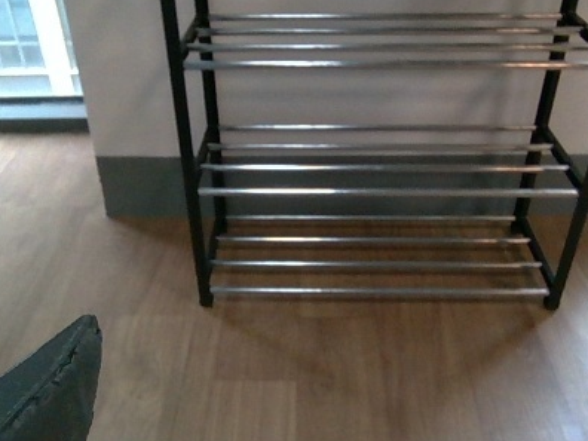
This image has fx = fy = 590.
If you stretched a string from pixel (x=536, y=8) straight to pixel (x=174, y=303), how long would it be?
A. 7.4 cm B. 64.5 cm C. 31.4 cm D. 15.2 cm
B.
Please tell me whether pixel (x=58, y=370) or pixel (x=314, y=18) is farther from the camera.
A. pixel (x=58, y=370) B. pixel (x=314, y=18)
B.
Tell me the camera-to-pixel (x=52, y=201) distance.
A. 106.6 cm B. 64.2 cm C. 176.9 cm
A.
